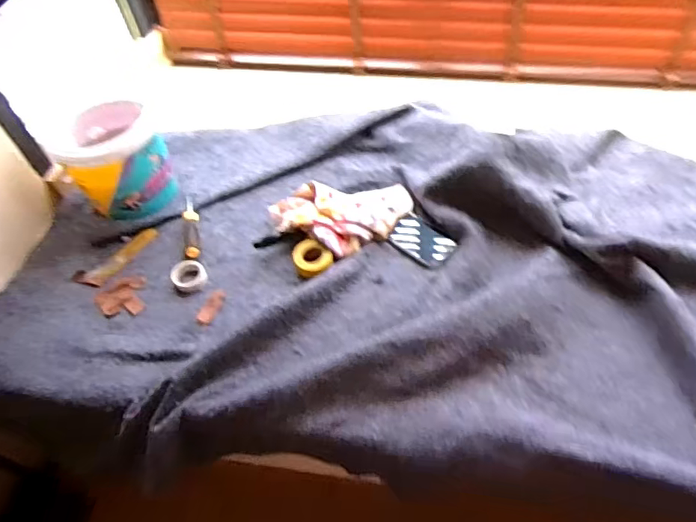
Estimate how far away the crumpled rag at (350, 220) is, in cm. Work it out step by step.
Edges: (268, 209), (409, 214)
Real size across the line of sight ≈ 27.1 cm
Size in the image = √((409 − 268)² + (214 − 209)²) = 141 px
Focal length ≈ 530 px
Distance from the camera = focal length × real size / size in the image = 530 × 27.1 / 141 = 101.9 cm
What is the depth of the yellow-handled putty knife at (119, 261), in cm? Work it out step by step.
Edges: (78, 283), (156, 231)
Real size across the line of sight ≈ 18.5 cm
Size in the image = √((156 − 78)² + (283 − 231)²) = 94 px
Distance from the camera = focal length × real size / size in the image = 530 × 18.5 / 94 = 104.3 cm
